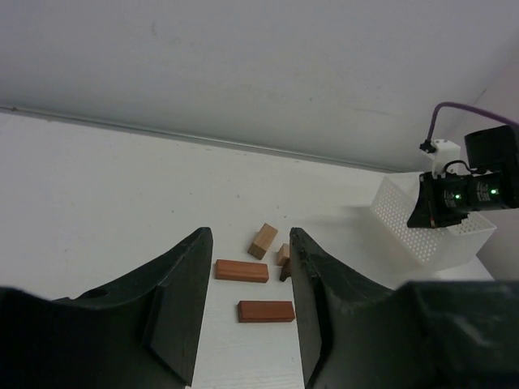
**Question:** Is the separation between the tan block and the tool tip below 25 in? Yes or no?
**Answer:** yes

